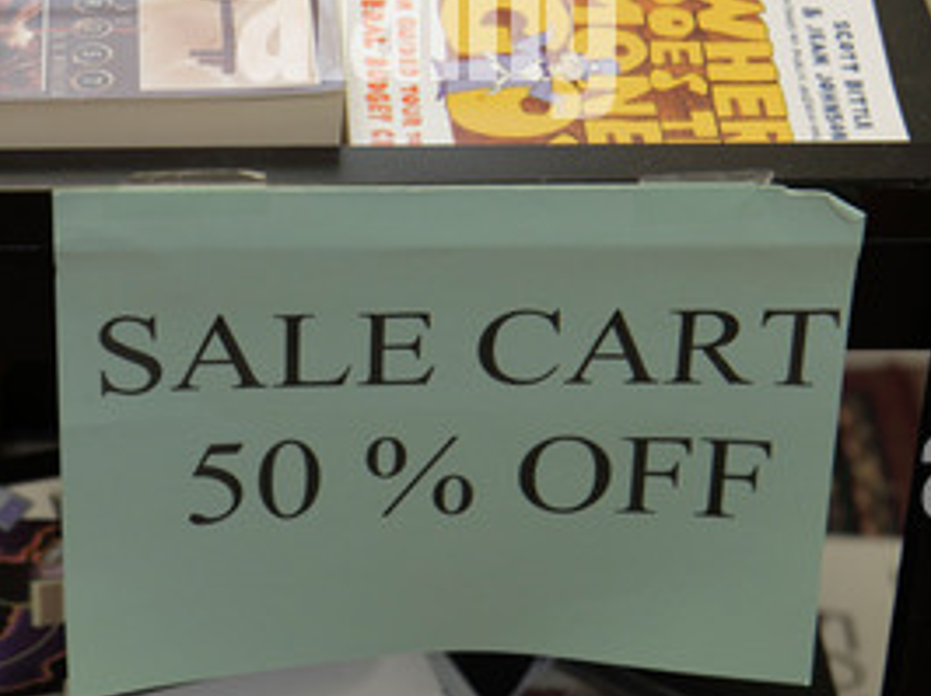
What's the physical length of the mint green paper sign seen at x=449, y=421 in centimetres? 28 cm
